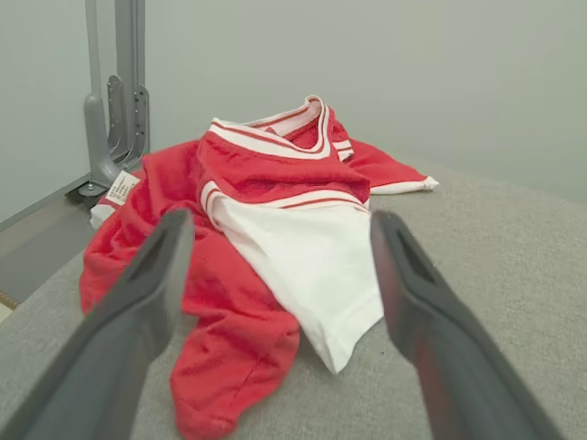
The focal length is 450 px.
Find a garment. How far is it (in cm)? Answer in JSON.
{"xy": [273, 179], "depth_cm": 30.9}
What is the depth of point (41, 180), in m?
0.737
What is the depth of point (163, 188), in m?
0.309
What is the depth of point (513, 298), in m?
0.305
